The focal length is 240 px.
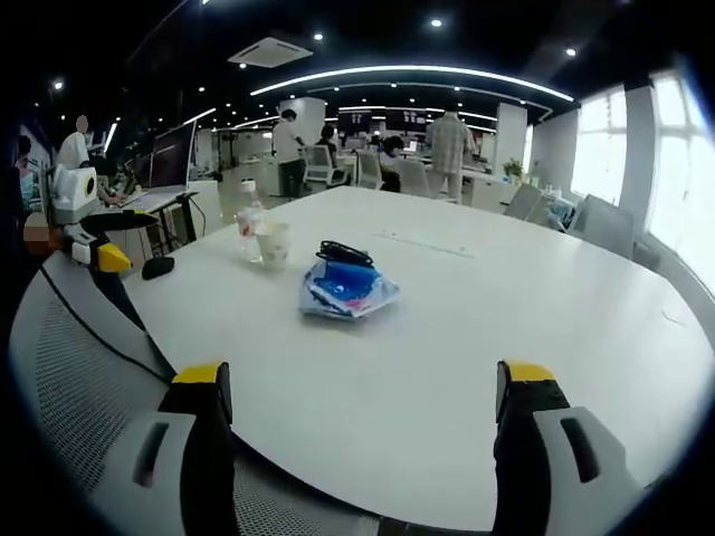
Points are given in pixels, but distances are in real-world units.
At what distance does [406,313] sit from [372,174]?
9.174ft

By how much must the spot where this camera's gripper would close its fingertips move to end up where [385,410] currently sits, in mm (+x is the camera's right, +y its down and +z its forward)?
(14, 102, 89)

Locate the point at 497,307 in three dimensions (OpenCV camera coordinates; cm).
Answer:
(24.6, 8.1, 37.4)

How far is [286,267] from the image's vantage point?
477 millimetres

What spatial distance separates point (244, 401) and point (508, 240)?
2.665 ft

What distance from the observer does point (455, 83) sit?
11.950 ft

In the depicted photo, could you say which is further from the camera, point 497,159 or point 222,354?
point 497,159

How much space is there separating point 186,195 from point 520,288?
0.96m

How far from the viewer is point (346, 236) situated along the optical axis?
640 millimetres

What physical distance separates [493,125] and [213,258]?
247.57 inches

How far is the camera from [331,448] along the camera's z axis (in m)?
0.17

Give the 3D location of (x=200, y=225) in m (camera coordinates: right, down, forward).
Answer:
(-1.478, -0.352, 1.776)

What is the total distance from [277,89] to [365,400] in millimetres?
6524

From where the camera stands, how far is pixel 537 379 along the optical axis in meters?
0.07

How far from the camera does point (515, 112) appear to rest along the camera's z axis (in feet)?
12.08

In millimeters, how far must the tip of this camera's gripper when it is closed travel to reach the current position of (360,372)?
156

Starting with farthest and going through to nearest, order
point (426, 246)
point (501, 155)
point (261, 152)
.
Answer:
point (261, 152) > point (501, 155) > point (426, 246)

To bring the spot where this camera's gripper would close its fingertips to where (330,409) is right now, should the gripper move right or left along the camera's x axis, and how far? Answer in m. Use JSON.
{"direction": "left", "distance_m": 0.045}

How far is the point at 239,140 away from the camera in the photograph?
4.82 m

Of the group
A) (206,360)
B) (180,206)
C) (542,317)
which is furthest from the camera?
(180,206)

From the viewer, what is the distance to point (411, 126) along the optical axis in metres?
2.85

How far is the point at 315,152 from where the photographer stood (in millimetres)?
2907

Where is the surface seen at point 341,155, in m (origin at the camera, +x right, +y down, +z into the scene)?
(-0.321, -1.655, 3.357)

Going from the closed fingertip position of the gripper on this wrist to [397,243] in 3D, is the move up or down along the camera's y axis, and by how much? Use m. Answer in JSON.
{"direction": "up", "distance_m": 0.106}

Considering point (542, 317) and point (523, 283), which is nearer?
point (542, 317)

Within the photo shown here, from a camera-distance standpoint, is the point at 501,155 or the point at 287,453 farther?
the point at 501,155

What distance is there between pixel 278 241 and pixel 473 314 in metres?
0.38
